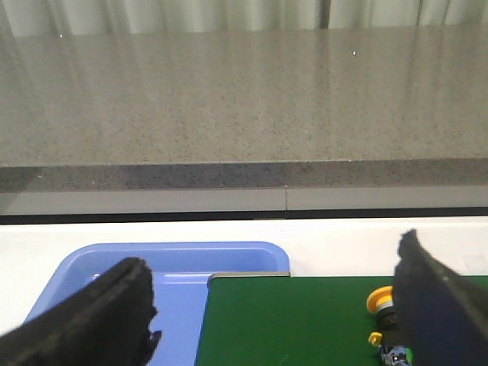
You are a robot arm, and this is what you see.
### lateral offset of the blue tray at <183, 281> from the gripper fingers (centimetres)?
left: 9.8

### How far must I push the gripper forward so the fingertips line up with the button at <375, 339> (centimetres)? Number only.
17.4

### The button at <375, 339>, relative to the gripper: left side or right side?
right

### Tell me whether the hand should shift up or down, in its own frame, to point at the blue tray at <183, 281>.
down

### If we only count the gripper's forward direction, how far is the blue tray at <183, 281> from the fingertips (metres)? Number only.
0.317

